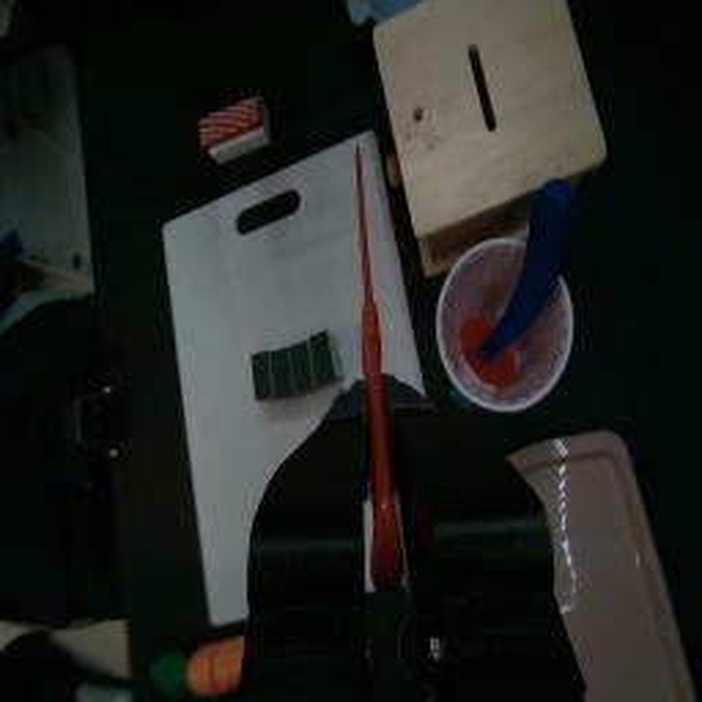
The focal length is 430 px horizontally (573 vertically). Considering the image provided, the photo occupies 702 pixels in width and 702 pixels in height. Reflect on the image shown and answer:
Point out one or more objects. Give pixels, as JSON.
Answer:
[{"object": "red knife", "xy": [371, 303]}, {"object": "white board", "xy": [253, 275]}]

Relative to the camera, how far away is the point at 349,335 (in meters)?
0.445
